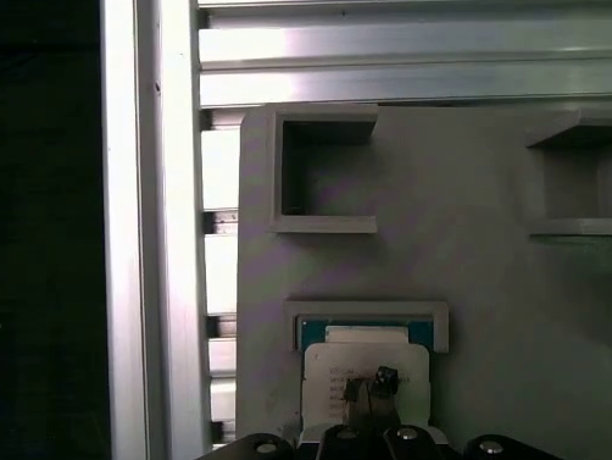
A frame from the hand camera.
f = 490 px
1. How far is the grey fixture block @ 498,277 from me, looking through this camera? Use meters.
It's 0.177 m away.
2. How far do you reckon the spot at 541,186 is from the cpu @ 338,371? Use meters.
Close to 0.102 m.
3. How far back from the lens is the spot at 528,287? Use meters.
It's about 0.177 m away.
